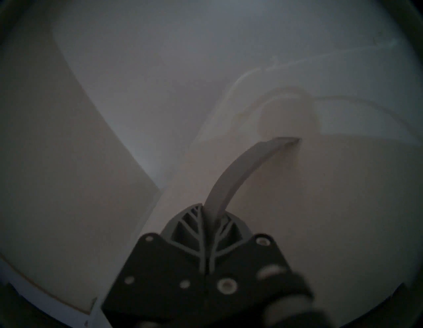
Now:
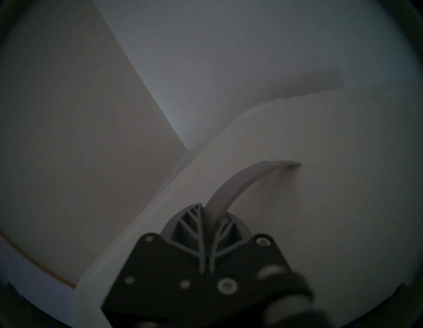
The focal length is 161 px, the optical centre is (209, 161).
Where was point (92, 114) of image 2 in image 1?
[77, 170]
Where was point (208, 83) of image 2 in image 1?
[169, 140]
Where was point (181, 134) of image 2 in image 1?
[151, 174]
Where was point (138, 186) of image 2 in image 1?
[117, 223]
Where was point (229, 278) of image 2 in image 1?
on the gripper
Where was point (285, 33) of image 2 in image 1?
[220, 110]
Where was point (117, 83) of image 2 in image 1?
[95, 140]
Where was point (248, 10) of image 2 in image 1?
[193, 94]
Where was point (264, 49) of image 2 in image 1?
[206, 120]
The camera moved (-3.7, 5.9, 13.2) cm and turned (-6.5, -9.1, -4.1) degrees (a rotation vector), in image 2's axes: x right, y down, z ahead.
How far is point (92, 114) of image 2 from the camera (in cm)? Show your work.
Match in image 1: (77, 170)
Lens distortion: too large to triangulate
Depth ≈ 35.0 cm
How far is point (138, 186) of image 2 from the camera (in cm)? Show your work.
Match in image 1: (117, 223)
Lens distortion: too large to triangulate
Depth ≈ 43.7 cm
